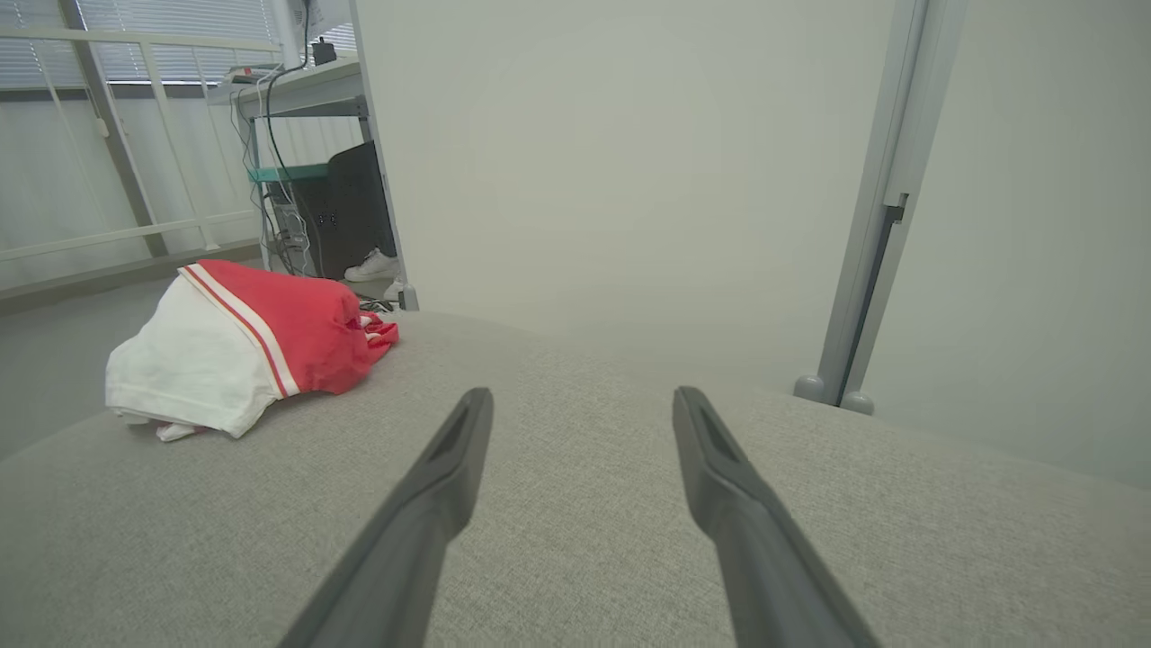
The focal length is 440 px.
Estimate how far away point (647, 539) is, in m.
0.224
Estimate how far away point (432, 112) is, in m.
0.871
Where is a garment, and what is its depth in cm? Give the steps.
Pixel: (257, 336)
Edges: (182, 435), (310, 278)
Span in pixels = sqrt((310 - 182)**2 + (435 - 278)**2) = 203 px
Physical span ~ 15.8 cm
Depth = focal length * physical span / span in pixels = 440 * 15.8 / 203 = 34.2 cm
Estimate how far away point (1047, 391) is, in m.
0.481
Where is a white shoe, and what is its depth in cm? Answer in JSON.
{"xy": [381, 266], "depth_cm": 188.7}
